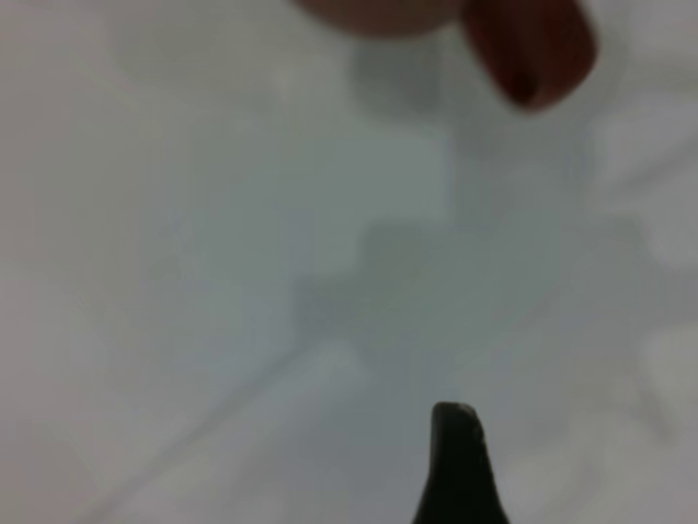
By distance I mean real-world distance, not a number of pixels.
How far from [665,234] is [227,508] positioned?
20.1 centimetres

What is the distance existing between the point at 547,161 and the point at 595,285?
0.052 m

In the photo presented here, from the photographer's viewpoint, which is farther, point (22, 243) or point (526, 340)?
point (526, 340)

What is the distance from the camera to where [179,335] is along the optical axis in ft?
0.825

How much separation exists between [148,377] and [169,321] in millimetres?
24

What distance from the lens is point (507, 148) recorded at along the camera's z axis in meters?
0.240

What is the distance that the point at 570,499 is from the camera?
0.281 m

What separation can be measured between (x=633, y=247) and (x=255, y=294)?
0.468 ft

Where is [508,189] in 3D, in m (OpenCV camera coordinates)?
(0.058, -0.027, 0.244)

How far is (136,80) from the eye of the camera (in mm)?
227

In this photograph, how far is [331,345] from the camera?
256 millimetres

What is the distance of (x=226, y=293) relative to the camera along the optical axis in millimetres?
248

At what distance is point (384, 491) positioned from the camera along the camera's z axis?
27.4 cm

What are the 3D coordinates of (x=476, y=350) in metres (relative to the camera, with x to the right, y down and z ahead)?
(0.050, 0.034, 0.260)

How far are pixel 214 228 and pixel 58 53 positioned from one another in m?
0.077

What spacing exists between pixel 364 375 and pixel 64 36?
0.160 meters

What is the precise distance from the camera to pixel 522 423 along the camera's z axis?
27.0cm

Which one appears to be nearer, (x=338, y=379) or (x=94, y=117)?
(x=94, y=117)

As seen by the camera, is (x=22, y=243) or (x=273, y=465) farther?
(x=273, y=465)

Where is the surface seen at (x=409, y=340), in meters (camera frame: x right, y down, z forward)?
(0.023, 0.030, 0.257)

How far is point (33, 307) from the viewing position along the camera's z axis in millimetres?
245
